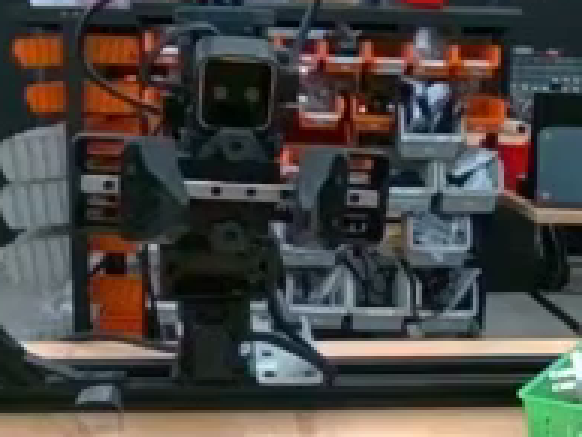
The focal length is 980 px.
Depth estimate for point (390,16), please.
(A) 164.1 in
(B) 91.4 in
B

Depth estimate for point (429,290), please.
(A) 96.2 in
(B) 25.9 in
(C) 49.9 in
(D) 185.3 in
A

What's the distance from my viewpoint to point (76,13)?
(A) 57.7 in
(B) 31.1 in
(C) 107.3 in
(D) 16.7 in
C

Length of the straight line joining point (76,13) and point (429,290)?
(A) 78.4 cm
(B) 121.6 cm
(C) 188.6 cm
B

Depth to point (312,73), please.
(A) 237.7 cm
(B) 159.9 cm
A

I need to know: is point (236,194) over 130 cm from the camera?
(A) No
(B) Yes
A

